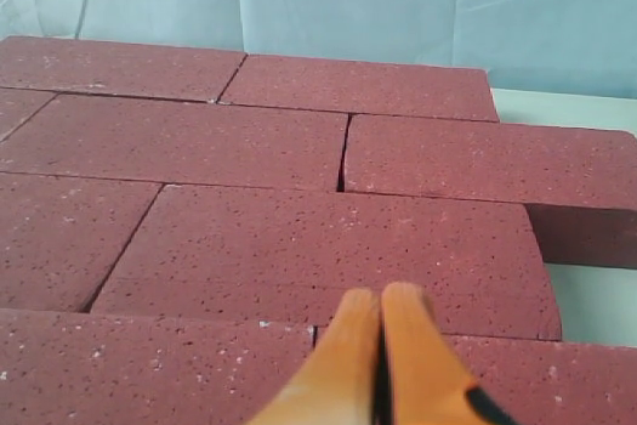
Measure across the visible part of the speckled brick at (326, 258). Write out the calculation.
Real size ≈ 23.4 cm
Edge pixels: (129, 247), (545, 272)
Apparent size = √((545 - 129)² + (272 - 247)²) = 417 px
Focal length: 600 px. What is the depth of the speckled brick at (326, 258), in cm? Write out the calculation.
Depth = focal length · real size / apparent size = 600 · 23.4 / 417 = 33.7 cm
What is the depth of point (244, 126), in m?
0.465
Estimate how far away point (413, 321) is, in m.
0.100
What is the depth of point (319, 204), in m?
0.381
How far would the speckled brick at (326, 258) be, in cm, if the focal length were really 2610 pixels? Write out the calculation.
Depth = focal length · real size / apparent size = 2610 · 23.4 / 417 = 146.5 cm
